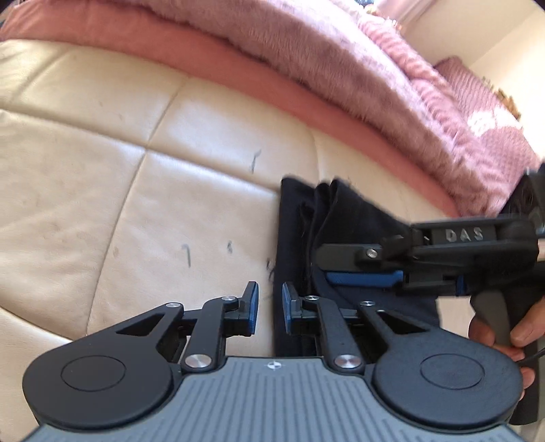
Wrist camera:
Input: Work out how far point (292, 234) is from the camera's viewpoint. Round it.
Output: ~9 inches
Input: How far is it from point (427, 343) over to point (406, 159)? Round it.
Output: ~20 inches
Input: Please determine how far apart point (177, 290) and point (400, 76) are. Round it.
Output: ~47 inches
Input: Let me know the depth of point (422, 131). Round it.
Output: ~18 inches
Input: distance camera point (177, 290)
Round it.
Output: ~7 inches
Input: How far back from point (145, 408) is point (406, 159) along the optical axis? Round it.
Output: ~17 inches
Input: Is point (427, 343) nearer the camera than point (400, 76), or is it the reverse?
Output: point (427, 343)
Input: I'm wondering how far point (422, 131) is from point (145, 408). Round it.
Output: ~23 inches
